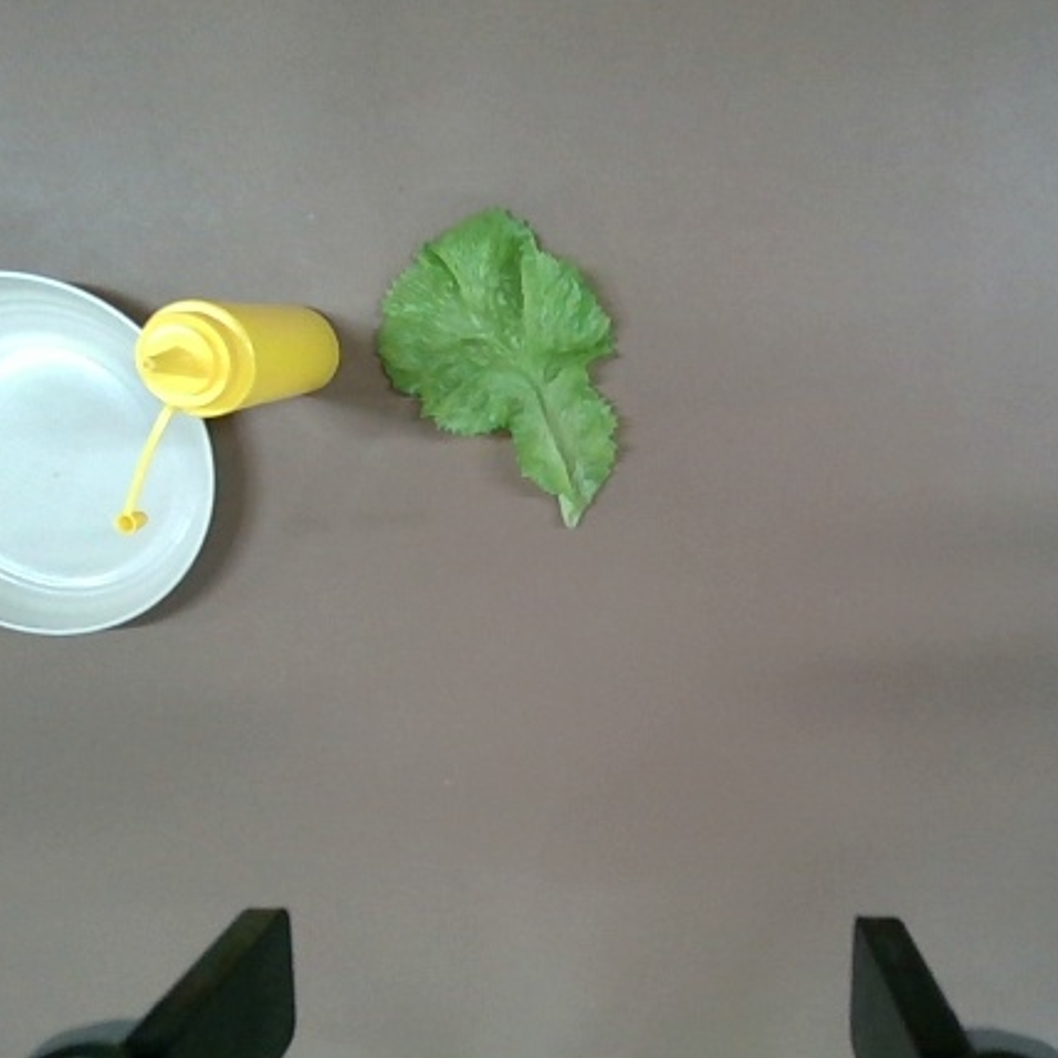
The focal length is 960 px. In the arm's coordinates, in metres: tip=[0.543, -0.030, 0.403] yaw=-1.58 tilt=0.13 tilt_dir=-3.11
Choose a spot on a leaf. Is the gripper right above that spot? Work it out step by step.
Leaf: pixel (493, 337)
Where the gripper would land: (613, 526)
Offset right in the picture ≈ -0.063 m
Offset up in the picture ≈ 0.107 m
Picture right, in the arm's axes = (cos(yaw), sin(yaw)) = (cos(-1.58), sin(-1.58)) = (-0.009, -1.000)
Picture up, in the arm's axes = (-sin(yaw), cos(yaw)) = (1.000, -0.009)
Move = offset right * picture right + offset up * picture up = -0.063 * (-0.009, -1.000) + 0.107 * (1.000, -0.009) = (0.108, 0.062) m
Goal = tip + move = (0.543, -0.030) + (0.108, 0.062) = (0.651, 0.032) m
Length of the move = sqrt(0.108^2 + 0.062^2) = 0.125 m
Lined up (within 0.02 m)? 0.125 >= 0.02, so no
